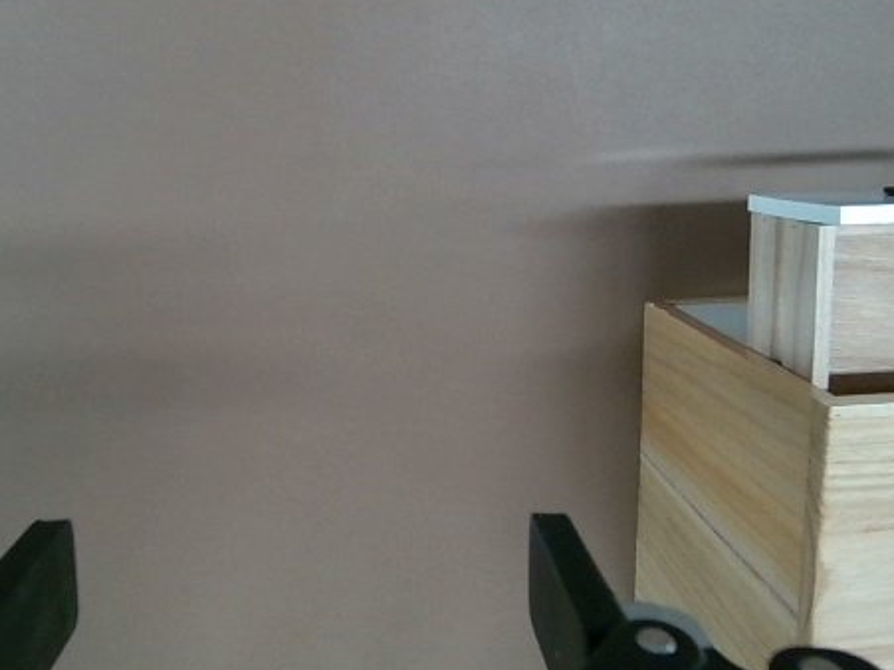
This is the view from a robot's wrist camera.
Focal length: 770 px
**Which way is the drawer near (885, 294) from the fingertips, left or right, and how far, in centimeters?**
Roughly 26.7 cm to the right.

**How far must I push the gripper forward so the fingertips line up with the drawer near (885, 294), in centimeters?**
Still 20.8 cm.

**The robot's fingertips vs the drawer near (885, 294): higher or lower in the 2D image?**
In the 2D image, the robot's fingertips appear lower than the drawer near (885, 294).

